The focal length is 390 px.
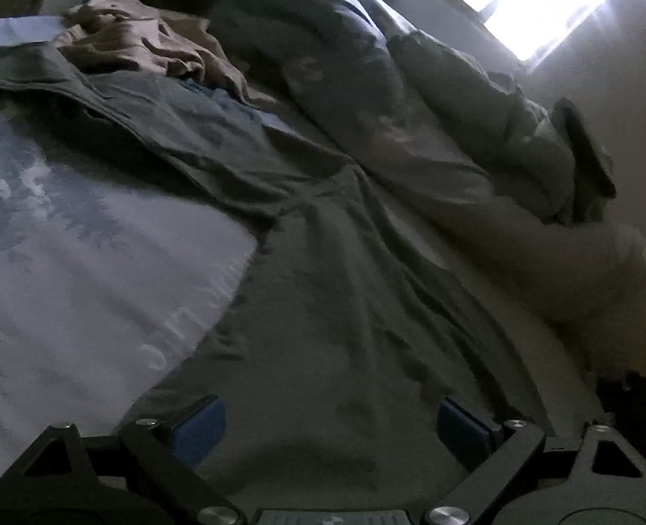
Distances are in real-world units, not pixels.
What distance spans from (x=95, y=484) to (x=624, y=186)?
5.039ft

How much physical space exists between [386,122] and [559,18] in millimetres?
1013

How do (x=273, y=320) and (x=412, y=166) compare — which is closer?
(x=273, y=320)

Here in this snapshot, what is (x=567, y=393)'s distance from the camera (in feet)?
2.272

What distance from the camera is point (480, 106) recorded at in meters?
0.743

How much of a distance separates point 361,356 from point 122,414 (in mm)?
195

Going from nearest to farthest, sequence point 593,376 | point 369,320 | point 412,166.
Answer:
point 369,320 → point 412,166 → point 593,376

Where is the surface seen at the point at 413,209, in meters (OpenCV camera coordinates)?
(0.175, -0.106, 0.751)

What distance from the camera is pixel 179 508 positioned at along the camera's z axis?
0.058 m

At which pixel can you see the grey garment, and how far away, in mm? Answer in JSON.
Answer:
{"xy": [348, 319], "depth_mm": 340}

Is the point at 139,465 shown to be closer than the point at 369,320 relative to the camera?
Yes

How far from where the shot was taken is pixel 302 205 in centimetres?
42.5

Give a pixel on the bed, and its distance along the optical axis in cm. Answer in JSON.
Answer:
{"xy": [35, 266], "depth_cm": 21.0}

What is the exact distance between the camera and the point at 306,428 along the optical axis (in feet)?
0.778

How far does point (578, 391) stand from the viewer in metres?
0.758

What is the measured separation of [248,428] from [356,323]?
0.152m

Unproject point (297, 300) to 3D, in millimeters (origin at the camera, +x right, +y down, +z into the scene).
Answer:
(-21, 31, 324)

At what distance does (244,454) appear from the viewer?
20.1 cm

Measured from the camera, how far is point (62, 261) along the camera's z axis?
0.227 m
